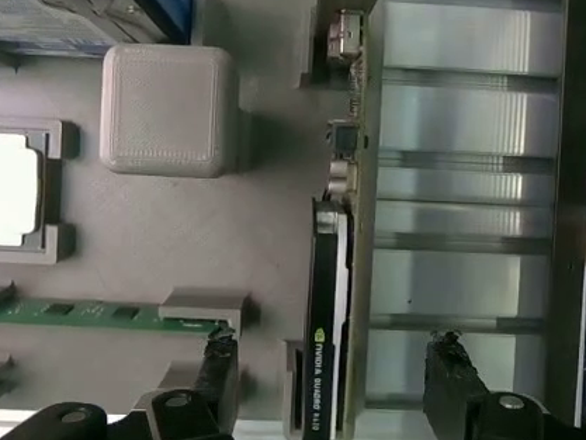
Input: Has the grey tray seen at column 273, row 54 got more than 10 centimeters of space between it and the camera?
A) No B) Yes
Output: B
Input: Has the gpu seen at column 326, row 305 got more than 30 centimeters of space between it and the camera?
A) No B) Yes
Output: A
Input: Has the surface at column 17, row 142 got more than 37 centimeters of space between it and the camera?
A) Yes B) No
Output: B
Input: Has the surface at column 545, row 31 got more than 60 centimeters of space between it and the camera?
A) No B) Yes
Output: A
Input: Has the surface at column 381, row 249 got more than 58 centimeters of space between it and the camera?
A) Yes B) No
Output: B
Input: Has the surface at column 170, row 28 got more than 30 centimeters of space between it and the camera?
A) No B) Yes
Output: A
